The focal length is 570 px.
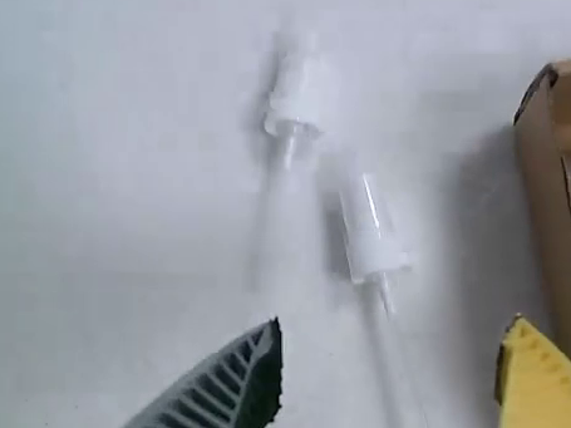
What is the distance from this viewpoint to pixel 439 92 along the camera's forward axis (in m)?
0.216

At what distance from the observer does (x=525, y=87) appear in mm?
212

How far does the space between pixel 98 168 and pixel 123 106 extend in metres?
0.027

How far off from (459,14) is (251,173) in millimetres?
100

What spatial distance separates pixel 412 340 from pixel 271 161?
86 mm

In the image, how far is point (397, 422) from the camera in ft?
0.651

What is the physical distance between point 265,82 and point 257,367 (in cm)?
14.0

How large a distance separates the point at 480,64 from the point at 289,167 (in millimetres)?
82

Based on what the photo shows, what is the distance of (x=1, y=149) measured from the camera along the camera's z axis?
0.237m

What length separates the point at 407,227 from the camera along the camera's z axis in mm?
210

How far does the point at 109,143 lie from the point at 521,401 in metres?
0.183

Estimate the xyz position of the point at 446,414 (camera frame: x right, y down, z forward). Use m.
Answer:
(0.057, 0.071, 0.199)

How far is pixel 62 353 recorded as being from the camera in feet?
0.739

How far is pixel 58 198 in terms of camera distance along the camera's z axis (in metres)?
0.231

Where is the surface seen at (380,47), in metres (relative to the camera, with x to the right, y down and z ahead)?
(0.037, -0.064, 0.220)

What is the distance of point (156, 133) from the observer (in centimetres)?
22.9

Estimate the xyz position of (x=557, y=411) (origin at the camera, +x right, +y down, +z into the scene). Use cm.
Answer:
(4.7, 3.4, 9.6)

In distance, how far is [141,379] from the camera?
0.715ft
